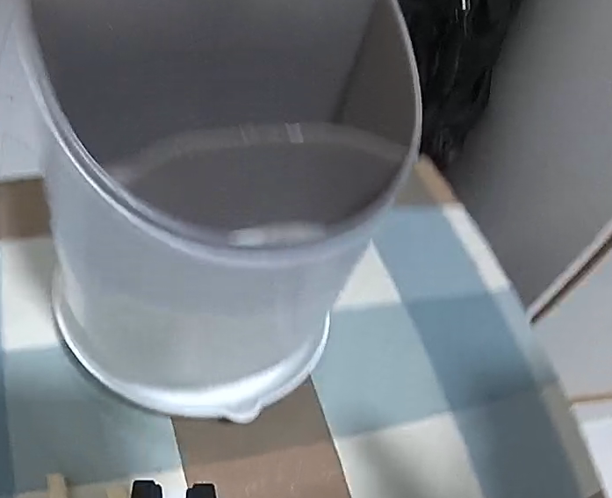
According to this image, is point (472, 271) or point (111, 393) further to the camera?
point (472, 271)

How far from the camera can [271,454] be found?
0.684 ft

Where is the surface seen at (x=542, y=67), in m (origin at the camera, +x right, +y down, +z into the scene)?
(0.179, -0.140, 0.360)

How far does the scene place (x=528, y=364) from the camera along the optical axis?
277 millimetres

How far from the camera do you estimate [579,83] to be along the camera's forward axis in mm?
328

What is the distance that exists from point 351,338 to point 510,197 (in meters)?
0.22

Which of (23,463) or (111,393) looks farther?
(111,393)

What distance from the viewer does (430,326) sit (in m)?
0.27

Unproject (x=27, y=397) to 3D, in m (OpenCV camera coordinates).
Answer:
(-0.114, 0.059, 0.195)

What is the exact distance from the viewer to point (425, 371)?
10.02 inches

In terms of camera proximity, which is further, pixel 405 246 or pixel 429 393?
pixel 405 246

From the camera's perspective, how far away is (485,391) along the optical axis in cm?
25.8

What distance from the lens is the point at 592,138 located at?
1.078 feet

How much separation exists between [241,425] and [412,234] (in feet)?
0.52

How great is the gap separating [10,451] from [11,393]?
1.04 inches

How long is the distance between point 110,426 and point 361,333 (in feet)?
0.41

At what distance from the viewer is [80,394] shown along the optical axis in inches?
7.99

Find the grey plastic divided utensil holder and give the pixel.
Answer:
[215, 156]
